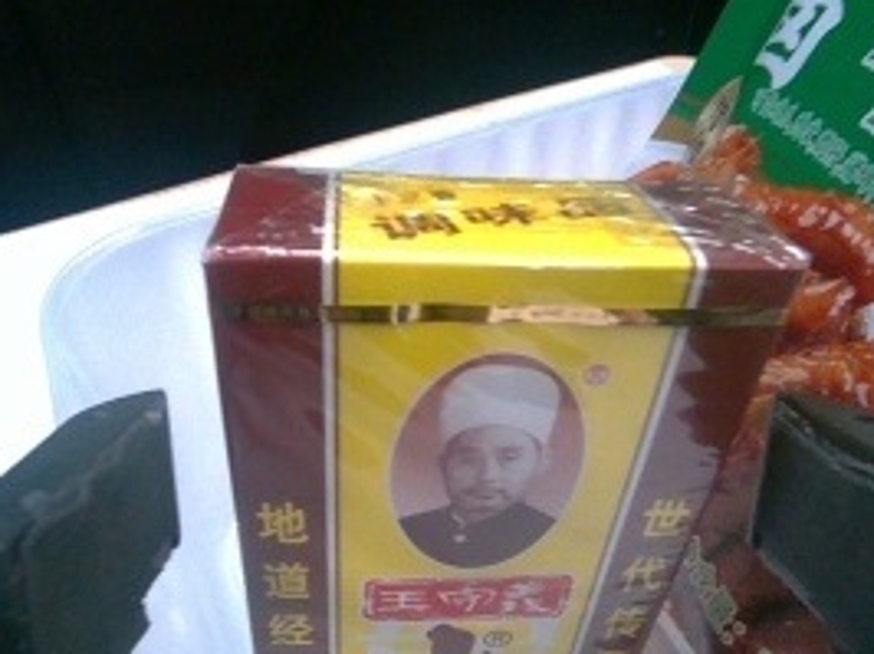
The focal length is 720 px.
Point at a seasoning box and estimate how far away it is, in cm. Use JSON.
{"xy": [497, 336], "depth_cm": 7.2}
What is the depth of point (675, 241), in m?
0.071
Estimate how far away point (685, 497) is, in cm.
8.7
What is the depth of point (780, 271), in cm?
6.5
